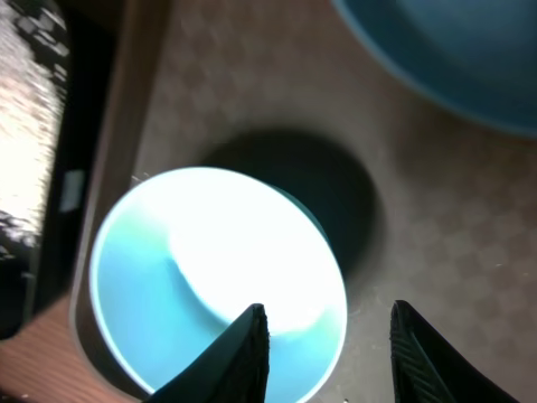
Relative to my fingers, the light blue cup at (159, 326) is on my left.
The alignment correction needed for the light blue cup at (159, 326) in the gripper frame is 86 millimetres to the left and 69 millimetres down.
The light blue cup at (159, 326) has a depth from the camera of 191 millimetres.
